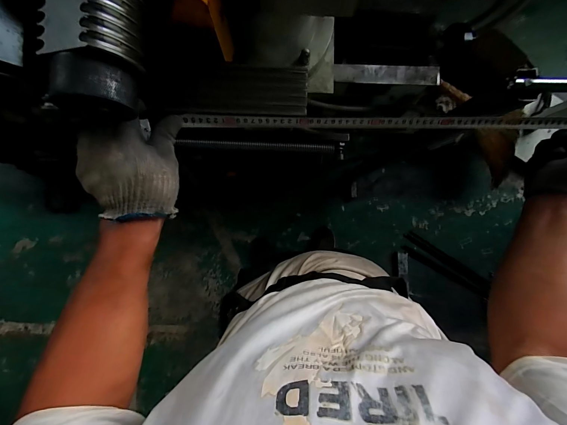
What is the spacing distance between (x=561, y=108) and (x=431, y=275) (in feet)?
3.280

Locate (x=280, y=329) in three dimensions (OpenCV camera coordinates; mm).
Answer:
(-3, 111, 262)

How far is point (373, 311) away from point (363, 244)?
1222 mm

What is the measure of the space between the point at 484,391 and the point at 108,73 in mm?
383

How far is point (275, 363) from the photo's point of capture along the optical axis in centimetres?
21.7

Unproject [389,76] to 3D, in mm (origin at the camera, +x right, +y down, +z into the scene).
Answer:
(317, -406, 829)

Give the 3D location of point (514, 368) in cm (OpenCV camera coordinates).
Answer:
(26.6, 18.0, 32.0)

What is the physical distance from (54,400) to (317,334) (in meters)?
0.264

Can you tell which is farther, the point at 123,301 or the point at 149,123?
the point at 149,123

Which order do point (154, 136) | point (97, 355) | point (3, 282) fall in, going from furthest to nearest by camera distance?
1. point (3, 282)
2. point (154, 136)
3. point (97, 355)

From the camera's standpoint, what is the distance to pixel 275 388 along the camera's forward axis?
0.194 metres

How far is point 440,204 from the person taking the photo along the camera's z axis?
59.63 inches

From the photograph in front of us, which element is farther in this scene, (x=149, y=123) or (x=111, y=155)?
(x=149, y=123)

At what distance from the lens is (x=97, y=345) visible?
29.7 cm

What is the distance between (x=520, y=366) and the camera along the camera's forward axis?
0.317 m

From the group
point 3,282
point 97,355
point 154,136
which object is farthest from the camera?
point 3,282

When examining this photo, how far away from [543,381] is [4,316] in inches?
78.50

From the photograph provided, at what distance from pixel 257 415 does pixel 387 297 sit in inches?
8.16

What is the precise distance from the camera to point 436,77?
2.756 feet

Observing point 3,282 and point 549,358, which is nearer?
point 549,358

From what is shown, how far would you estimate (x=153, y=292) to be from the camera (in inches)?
54.95

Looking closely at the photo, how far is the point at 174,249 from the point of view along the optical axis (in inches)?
53.56

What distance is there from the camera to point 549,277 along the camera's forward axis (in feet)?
1.167
